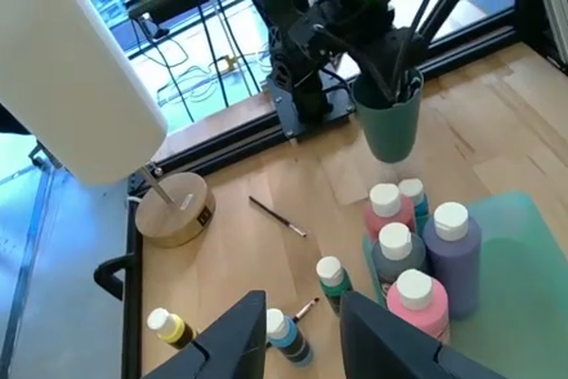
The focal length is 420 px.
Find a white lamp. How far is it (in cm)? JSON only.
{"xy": [36, 47], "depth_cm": 42.0}
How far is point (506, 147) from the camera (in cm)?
57.0
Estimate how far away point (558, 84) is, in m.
0.600
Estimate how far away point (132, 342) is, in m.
0.600
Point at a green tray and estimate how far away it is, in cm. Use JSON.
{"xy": [537, 335], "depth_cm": 42.6}
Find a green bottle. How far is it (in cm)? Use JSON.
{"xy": [334, 279], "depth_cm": 44.5}
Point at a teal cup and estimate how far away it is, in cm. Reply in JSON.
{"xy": [389, 123], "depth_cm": 51.2}
